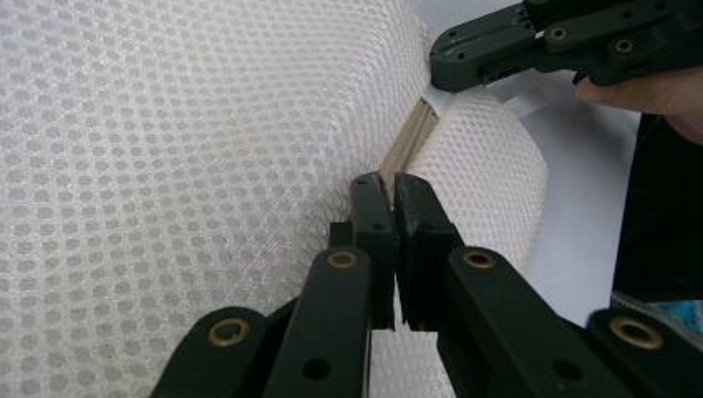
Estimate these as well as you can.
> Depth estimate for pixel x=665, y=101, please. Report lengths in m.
0.150m.
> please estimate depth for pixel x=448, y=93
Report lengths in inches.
6.4in.
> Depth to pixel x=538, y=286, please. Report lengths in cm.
16.9cm.
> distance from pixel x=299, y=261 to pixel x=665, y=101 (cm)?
16.7cm.
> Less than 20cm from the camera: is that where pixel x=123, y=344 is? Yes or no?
Yes.
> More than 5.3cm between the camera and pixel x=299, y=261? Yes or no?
Yes.
